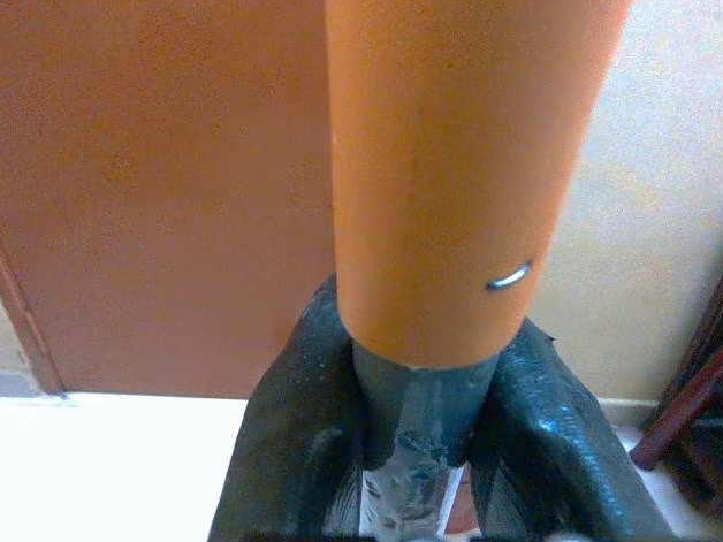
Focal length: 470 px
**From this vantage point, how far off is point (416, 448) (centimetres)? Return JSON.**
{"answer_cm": 7.0}

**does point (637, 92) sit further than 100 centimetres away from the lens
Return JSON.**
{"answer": false}

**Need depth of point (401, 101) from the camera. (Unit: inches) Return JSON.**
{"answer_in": 1.8}

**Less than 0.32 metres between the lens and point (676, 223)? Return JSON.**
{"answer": false}

